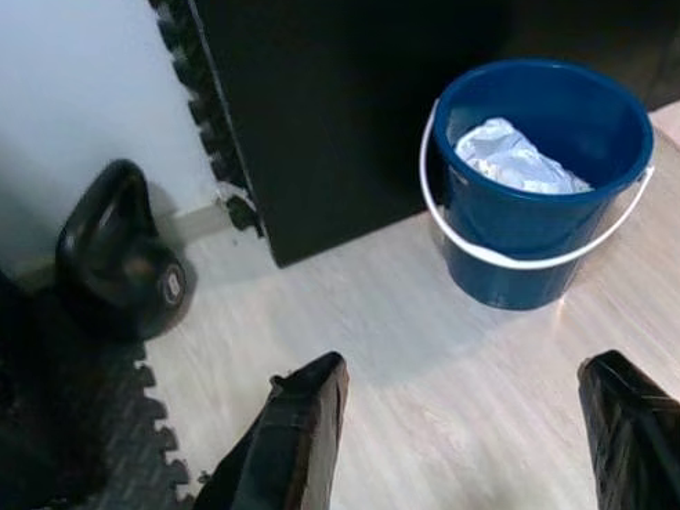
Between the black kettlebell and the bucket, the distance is 0.63m.
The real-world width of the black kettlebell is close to 0.15m.
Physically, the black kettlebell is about 0.22m in length.
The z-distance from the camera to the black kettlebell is 0.77m.
